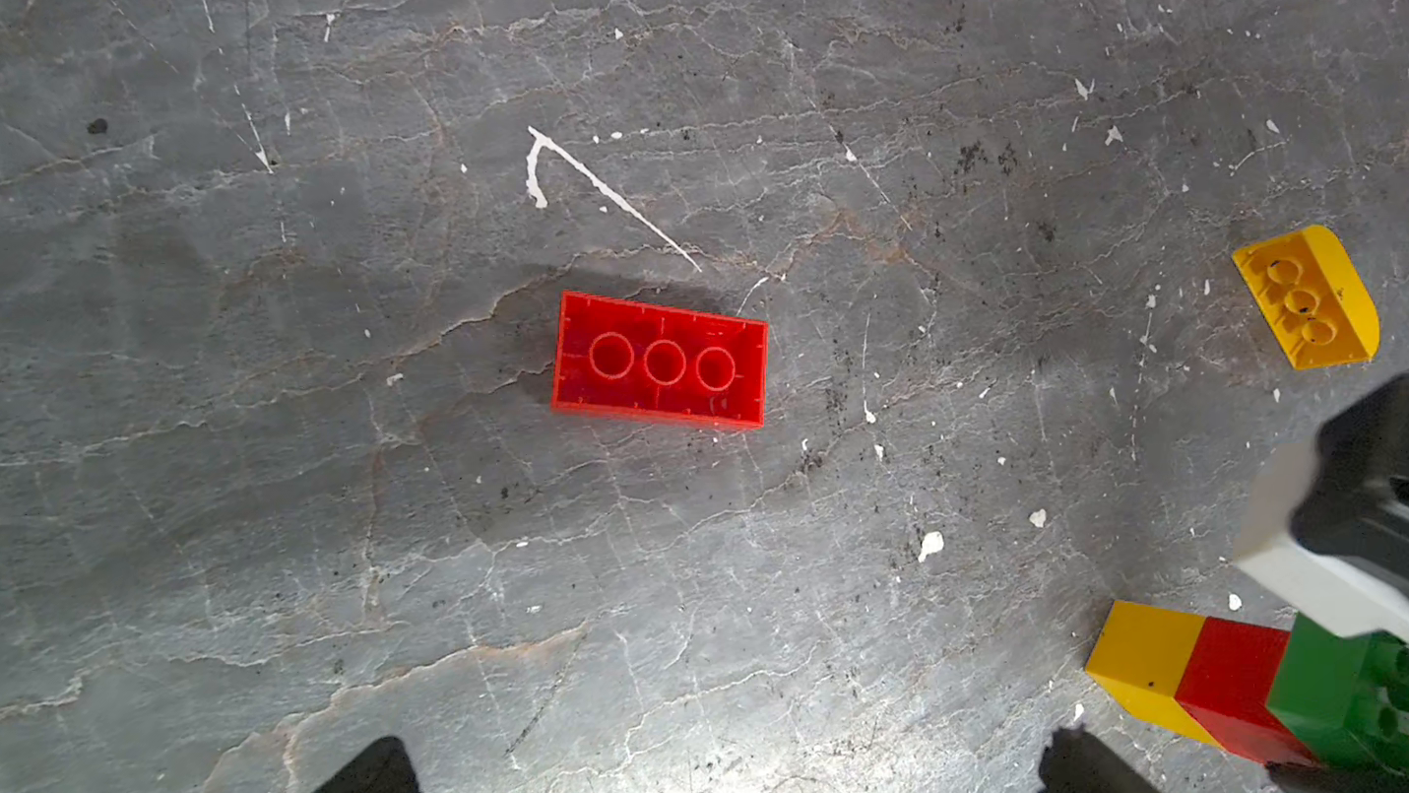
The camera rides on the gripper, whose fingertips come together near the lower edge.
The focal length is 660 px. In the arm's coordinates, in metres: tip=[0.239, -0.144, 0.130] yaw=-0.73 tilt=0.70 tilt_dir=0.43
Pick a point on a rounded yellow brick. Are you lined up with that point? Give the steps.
Rounded yellow brick: pixel (1306, 299)
Where the gripper would land if lowered straight down: (611, 646)
Error right in the picture ≈ 0.314 m
Error up in the picture ≈ 0.131 m
Picture right, in the arm's axes = (cos(yaw), sin(yaw)) = (cos(-0.73), sin(-0.73)) = (0.745, -0.667)
Picture up, in the arm's axes = (-sin(yaw), cos(yaw)) = (0.667, 0.745)
Move = error right × picture right + error up × picture up = 0.314 × (0.745, -0.667) + 0.131 × (0.667, 0.745) = (0.321, -0.112) m
Target = tip + move = (0.239, -0.144) + (0.321, -0.112) = (0.560, -0.256) m
Distance to move = √(0.321² + (-0.112)²) = 0.340 m
Lined up (within 0.02 m)? 0.340 ≥ 0.02, so no
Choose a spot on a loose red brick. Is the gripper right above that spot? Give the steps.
Loose red brick: pixel (662, 361)
Where the gripper would land if lowered straight down: (611, 646)
Error right in the picture ≈ 0.010 m
Error up in the picture ≈ 0.082 m
Picture right, in the arm's axes = (cos(yaw), sin(yaw)) = (cos(-0.73), sin(-0.73)) = (0.745, -0.667)
Picture up, in the arm's axes = (-sin(yaw), cos(yaw)) = (0.667, 0.745)
Move = error right × picture right + error up × picture up = 0.010 × (0.745, -0.667) + 0.082 × (0.667, 0.745) = (0.062, 0.054) m
Target = tip + move = (0.239, -0.144) + (0.062, 0.054) = (0.301, -0.090) m
Distance to move = √(0.062² + 0.054²) = 0.082 m
Lined up (within 0.02 m)? 0.082 ≥ 0.02, so no
